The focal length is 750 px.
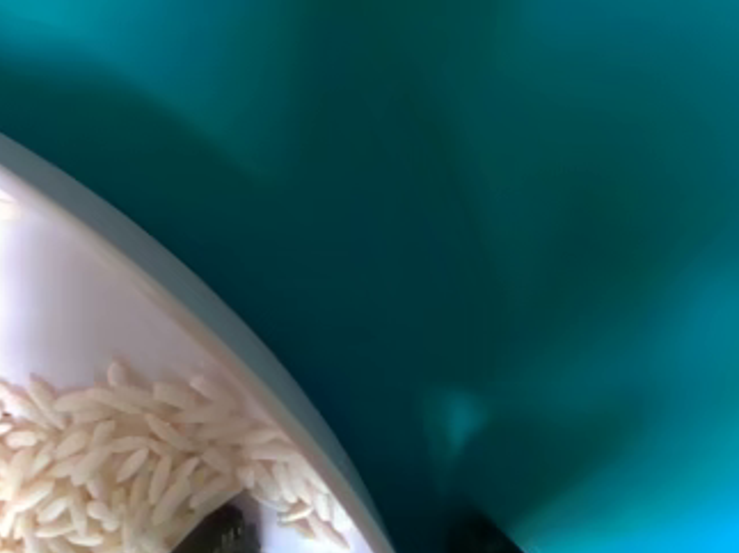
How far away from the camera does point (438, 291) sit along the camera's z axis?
0.08 meters

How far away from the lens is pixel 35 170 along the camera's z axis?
0.08 m

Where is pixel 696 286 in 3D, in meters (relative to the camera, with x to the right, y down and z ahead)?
(0.034, 0.001, 0.078)

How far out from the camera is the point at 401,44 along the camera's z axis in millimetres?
72

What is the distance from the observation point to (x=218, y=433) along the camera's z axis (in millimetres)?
88

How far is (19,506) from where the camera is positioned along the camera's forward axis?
0.09m

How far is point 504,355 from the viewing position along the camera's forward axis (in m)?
0.08

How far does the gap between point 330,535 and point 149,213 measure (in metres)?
0.04

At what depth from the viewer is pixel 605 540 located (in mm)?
94

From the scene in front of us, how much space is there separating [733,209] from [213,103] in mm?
53

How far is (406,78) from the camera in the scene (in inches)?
2.87

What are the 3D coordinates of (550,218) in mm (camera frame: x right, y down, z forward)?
(18, -6, 77)

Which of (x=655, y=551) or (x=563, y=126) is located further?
(x=655, y=551)

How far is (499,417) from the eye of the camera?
8.8cm

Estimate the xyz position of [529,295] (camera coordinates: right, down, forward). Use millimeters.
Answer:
(17, 2, 81)

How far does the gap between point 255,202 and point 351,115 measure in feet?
0.05

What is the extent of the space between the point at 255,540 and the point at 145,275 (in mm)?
36

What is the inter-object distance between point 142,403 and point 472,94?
51 millimetres
